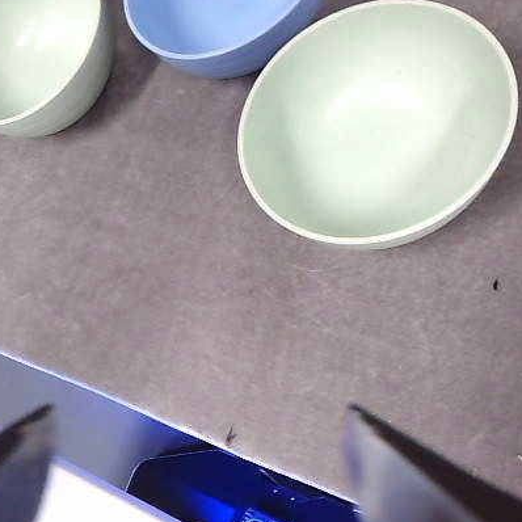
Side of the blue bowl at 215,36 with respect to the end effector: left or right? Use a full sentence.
To reach the blue bowl at 215,36, the hand has to go right.
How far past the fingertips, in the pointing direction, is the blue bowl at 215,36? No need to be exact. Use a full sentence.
Along the gripper's pointing direction, the blue bowl at 215,36 lies ahead of the fingertips by 13 in.
